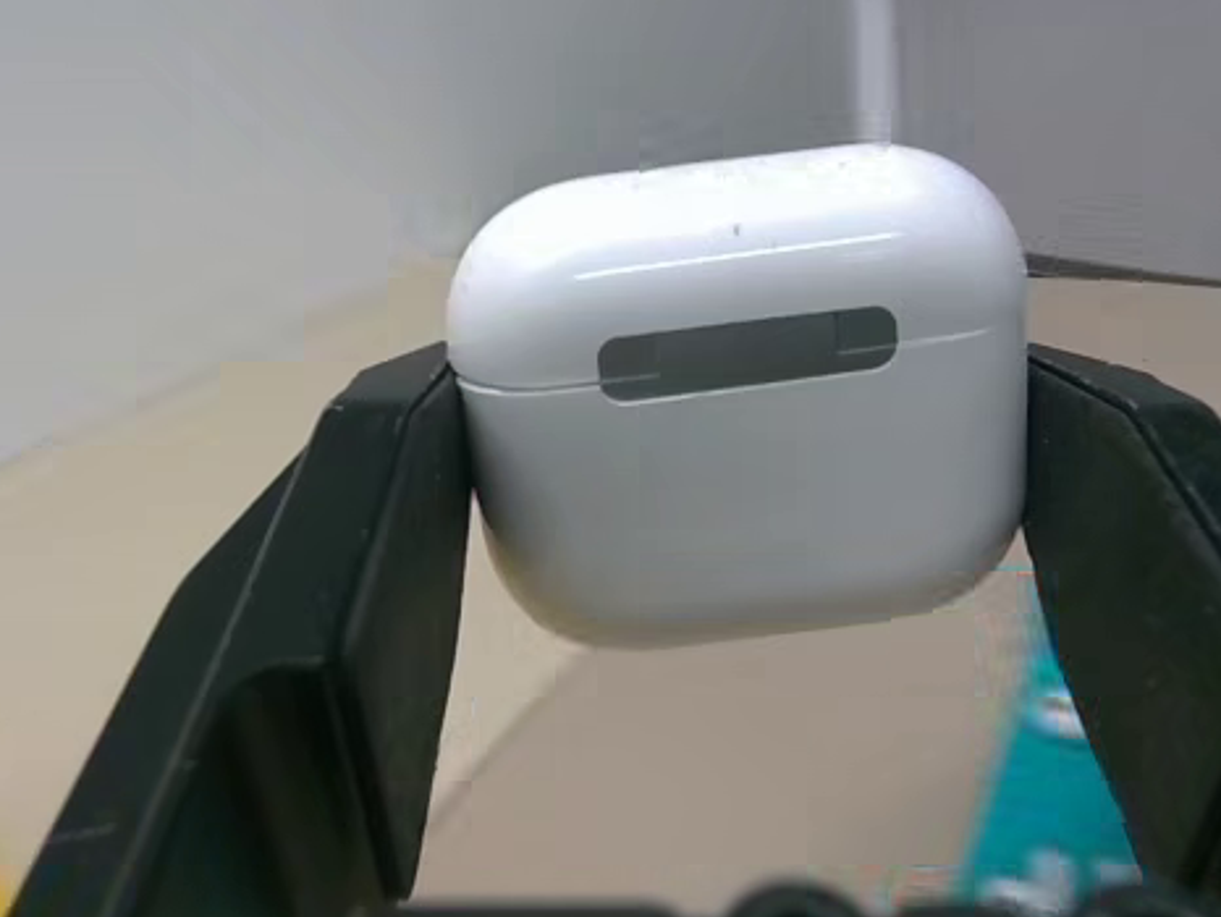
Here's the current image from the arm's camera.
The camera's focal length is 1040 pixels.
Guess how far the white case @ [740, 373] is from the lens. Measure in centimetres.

8.4

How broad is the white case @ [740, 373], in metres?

0.047

